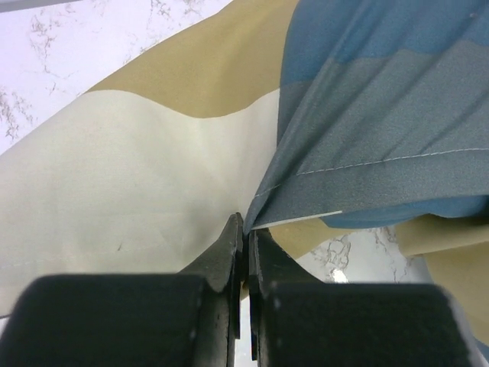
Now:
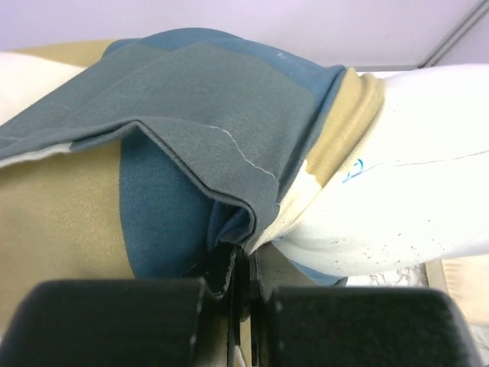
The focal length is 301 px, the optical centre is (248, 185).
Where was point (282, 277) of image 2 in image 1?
on the gripper
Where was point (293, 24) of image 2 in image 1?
out of view
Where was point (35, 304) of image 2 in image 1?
on the gripper
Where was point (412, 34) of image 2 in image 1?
out of view
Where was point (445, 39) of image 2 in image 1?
out of view
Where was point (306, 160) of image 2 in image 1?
out of view
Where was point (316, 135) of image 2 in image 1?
out of view
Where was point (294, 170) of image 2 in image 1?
out of view
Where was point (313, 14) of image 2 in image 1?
out of view
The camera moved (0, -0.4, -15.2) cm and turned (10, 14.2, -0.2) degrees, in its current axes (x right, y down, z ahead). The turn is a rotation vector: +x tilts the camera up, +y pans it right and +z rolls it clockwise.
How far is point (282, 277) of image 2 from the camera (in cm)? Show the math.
Match in image 1: it moves with the camera, so can't triangulate
Depth by eye ≈ 8.0 cm
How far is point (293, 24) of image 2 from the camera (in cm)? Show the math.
Match in image 1: out of view, so can't triangulate
Depth by eye ≈ 65.2 cm
